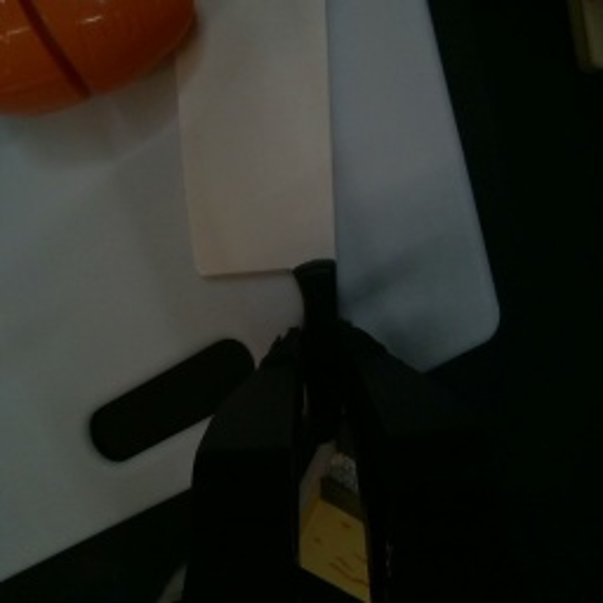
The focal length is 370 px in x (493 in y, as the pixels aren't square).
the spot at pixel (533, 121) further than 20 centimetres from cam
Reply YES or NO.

NO

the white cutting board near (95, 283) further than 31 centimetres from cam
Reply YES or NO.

NO

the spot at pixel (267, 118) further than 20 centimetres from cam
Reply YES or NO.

NO

